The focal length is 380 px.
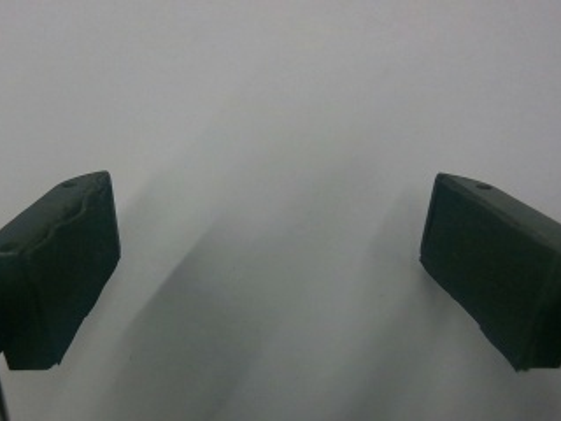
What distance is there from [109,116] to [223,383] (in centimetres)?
10.3

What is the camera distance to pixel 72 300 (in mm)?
71

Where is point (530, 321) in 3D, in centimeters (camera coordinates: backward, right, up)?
(-7.1, 4.4, -2.0)

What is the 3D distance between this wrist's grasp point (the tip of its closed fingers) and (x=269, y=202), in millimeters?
11

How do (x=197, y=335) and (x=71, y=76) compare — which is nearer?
(x=197, y=335)

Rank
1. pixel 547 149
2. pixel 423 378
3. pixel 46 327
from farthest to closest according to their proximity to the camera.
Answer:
pixel 547 149, pixel 423 378, pixel 46 327

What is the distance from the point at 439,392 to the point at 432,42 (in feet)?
0.383

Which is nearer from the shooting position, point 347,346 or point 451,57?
point 347,346

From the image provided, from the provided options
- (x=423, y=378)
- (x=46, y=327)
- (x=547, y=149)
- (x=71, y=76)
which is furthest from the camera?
(x=71, y=76)

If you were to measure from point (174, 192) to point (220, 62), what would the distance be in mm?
58

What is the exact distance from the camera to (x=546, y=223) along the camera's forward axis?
7.5cm

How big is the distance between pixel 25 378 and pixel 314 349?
0.261 ft

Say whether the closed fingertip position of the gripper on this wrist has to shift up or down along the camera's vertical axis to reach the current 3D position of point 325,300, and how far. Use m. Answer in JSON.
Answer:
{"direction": "down", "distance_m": 0.029}

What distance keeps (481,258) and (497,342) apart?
1.6 centimetres

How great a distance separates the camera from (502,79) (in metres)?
0.134

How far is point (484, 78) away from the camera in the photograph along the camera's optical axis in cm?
13.5

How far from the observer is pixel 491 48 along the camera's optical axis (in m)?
0.140

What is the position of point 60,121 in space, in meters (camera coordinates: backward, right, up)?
(-0.138, -0.084, 0.034)

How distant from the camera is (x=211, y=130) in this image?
13.3cm

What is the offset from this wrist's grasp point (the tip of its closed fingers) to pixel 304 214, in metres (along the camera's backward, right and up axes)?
(-0.008, 0.012, -0.006)

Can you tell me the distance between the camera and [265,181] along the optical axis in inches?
4.80

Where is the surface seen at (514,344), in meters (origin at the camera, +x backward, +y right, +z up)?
(-0.074, 0.043, -0.025)

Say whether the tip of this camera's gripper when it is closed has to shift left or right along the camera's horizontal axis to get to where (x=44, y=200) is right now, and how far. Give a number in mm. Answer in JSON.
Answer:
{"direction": "left", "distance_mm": 45}

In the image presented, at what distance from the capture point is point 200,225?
0.382 ft

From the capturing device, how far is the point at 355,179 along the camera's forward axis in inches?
4.75

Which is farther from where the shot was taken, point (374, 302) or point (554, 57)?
point (554, 57)

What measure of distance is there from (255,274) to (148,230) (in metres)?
0.037
